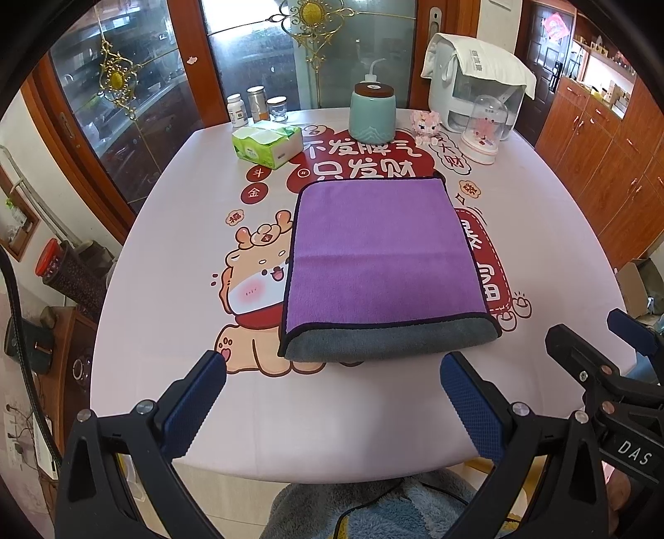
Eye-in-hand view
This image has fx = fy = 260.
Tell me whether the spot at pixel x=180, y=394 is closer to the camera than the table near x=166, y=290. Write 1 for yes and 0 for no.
1
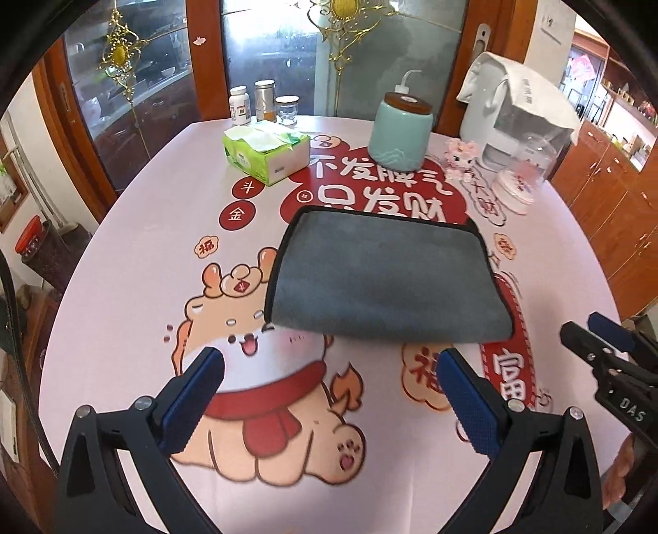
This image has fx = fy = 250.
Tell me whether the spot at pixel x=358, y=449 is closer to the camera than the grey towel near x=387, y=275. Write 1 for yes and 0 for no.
1
